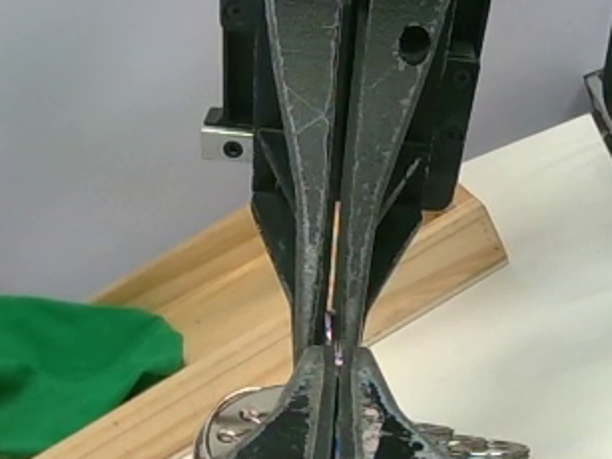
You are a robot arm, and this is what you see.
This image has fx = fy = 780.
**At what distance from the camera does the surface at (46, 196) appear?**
851 millimetres.

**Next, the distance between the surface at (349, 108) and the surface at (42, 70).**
667 millimetres.

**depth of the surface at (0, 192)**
856 millimetres.

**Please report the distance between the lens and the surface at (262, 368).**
533 millimetres.

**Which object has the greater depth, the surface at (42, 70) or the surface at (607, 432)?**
The surface at (42, 70).

